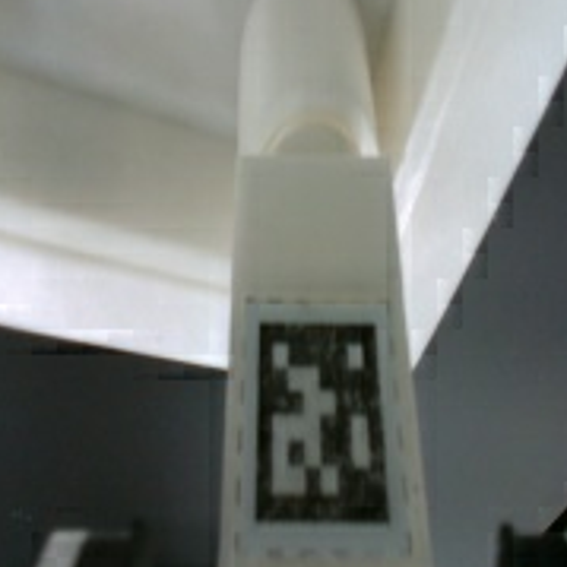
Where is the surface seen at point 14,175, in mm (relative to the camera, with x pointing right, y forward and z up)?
(-64, 121, 14)

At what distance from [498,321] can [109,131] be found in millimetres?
144

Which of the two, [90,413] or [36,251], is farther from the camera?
[90,413]

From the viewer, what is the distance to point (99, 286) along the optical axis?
0.431 ft

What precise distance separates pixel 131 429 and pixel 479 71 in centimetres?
17.1

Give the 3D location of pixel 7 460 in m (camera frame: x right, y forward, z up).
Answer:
(-0.127, 0.232, -0.046)

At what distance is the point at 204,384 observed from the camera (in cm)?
20.7

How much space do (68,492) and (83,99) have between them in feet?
0.496

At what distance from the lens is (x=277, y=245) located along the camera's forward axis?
80 millimetres

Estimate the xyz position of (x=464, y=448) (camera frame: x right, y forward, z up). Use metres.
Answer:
(0.086, 0.237, -0.044)

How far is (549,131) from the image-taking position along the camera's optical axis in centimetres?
14.9

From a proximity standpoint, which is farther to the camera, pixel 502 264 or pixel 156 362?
pixel 156 362

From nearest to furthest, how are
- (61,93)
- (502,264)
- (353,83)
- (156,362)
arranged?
(353,83), (61,93), (502,264), (156,362)

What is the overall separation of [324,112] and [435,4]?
0.025 m

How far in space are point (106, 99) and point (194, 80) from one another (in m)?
0.024

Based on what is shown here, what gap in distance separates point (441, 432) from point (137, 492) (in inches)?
5.85

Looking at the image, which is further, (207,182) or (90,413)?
(90,413)

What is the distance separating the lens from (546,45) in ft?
0.329

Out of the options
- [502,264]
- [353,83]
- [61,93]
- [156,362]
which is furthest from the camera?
[156,362]

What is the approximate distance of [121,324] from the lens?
13.8 centimetres

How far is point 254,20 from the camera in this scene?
0.122 metres

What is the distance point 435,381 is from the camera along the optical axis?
210 mm

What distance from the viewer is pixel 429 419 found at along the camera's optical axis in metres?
0.224
